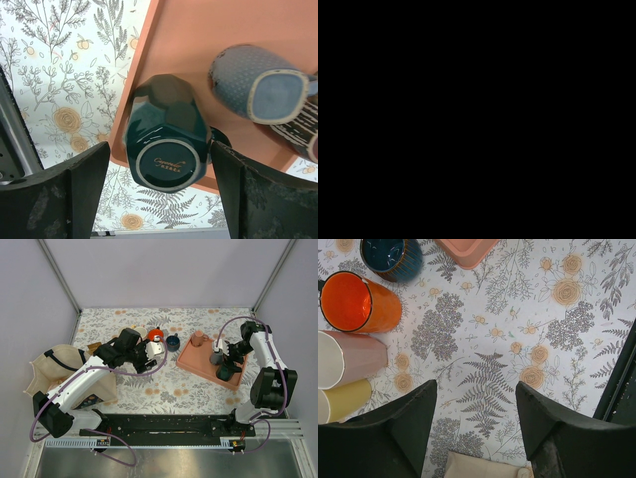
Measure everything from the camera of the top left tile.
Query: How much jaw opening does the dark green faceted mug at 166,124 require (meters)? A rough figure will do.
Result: 0.06
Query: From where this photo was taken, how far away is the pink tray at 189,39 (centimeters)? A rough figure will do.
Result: 21
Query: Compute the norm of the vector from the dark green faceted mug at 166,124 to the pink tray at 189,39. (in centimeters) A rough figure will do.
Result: 12
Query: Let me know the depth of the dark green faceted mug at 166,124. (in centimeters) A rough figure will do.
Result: 13
